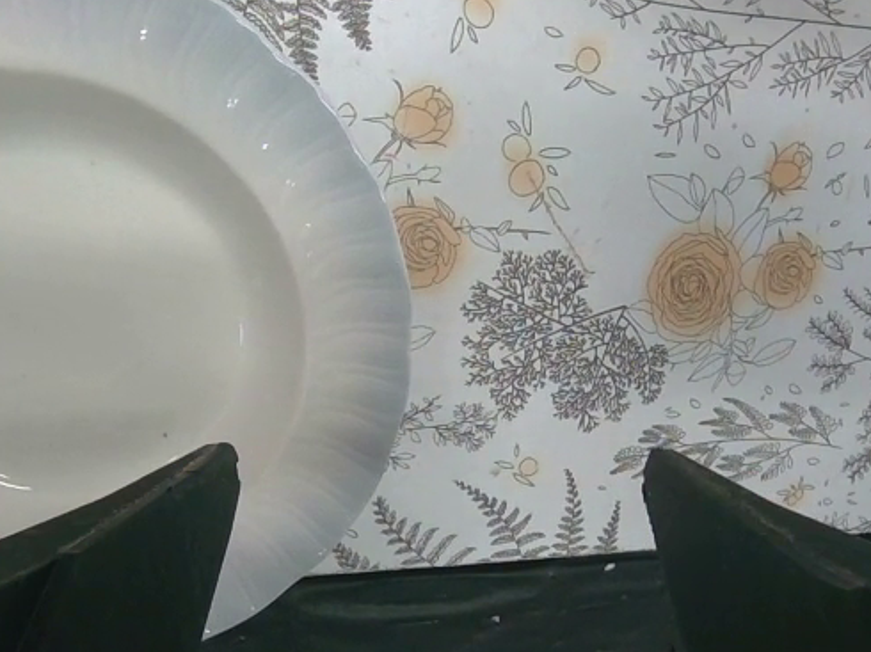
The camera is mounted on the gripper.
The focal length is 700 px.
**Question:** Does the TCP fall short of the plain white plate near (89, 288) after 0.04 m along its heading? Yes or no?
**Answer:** Yes.

